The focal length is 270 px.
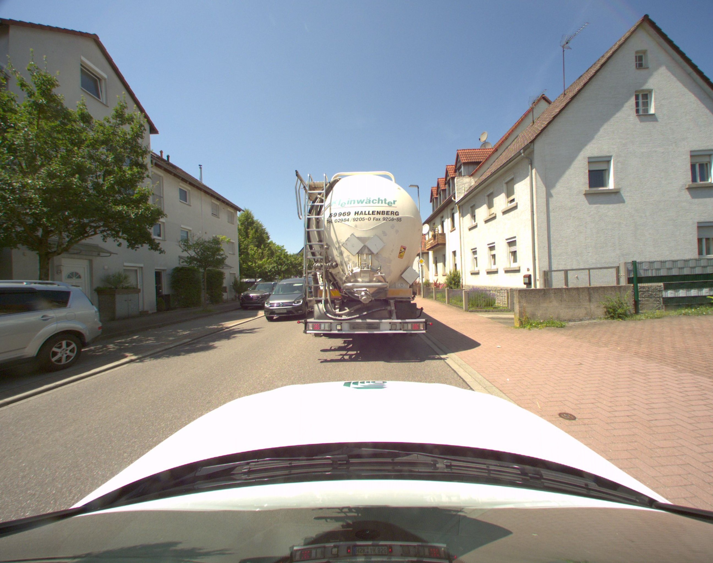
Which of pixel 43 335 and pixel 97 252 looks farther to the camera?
pixel 97 252

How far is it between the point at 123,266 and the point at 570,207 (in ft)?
65.1

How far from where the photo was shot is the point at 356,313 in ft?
18.7

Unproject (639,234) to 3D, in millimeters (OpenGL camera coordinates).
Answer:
(11246, 1829, -10805)

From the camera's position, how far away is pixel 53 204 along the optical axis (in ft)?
19.6

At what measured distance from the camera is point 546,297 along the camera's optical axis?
740cm

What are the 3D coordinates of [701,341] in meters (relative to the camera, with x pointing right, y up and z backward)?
(6.00, -1.08, -4.72)

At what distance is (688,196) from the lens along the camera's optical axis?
10683 millimetres

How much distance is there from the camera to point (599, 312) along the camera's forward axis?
7.31 metres

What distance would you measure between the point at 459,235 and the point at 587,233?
9.04 meters

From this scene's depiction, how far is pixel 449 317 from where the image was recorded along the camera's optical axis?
33.4 feet

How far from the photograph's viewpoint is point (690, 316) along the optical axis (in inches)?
258

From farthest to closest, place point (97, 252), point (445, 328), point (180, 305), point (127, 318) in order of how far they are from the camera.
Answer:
point (180, 305)
point (127, 318)
point (97, 252)
point (445, 328)

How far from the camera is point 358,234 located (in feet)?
16.8

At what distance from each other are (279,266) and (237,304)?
882cm

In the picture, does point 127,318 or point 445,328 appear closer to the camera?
point 445,328

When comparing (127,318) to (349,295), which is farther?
(127,318)

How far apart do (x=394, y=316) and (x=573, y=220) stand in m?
10.1

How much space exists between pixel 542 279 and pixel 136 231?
14.7 metres

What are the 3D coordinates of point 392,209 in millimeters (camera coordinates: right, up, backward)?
(624, 1383, -5312)

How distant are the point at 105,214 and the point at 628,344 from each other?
11874mm

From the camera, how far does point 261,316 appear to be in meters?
13.1

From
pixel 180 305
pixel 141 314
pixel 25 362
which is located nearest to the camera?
pixel 25 362
